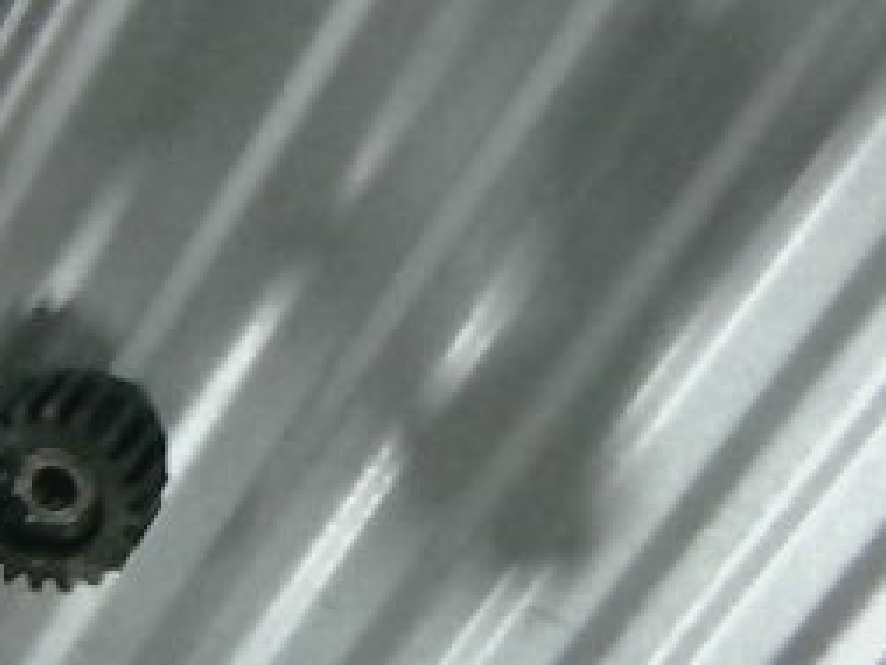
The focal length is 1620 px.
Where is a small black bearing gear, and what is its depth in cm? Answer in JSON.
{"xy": [54, 481], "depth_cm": 17.0}
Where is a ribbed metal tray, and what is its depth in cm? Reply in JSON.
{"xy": [779, 47], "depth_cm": 16.0}
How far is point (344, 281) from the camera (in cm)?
16.9
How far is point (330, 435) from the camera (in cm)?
17.4
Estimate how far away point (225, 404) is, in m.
0.174
